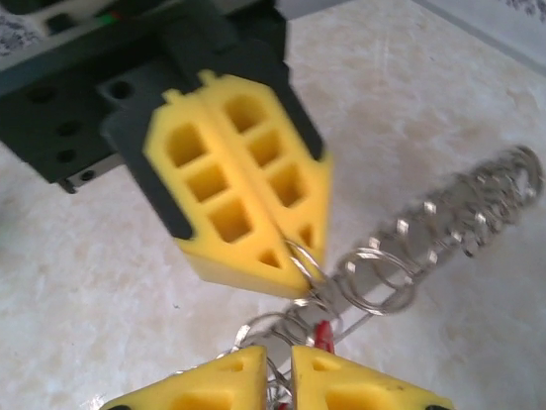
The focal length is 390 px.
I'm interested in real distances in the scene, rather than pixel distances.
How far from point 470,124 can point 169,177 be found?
45.4 cm

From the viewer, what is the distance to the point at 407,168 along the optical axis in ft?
1.405

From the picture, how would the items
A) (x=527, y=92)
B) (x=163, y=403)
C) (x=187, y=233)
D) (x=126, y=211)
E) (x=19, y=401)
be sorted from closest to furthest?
(x=163, y=403), (x=187, y=233), (x=19, y=401), (x=126, y=211), (x=527, y=92)

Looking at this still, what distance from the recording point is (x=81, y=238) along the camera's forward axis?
418 mm

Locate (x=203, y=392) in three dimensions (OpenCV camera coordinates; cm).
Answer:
(-1.3, 3.4, 6.9)

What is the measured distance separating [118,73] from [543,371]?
1.111 feet

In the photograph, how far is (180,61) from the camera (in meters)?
0.109

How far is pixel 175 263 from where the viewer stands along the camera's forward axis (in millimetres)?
382

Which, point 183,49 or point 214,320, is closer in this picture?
point 183,49

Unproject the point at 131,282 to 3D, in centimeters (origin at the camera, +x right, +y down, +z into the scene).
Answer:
(-13.7, 7.5, 37.4)

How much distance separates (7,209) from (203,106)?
18.13 inches

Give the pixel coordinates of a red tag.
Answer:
[323,335]

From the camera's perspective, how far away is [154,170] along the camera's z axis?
103 mm

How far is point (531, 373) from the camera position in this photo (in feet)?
0.921

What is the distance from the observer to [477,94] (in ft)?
1.627

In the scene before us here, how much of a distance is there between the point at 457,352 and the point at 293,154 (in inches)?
10.42

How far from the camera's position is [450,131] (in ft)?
1.504
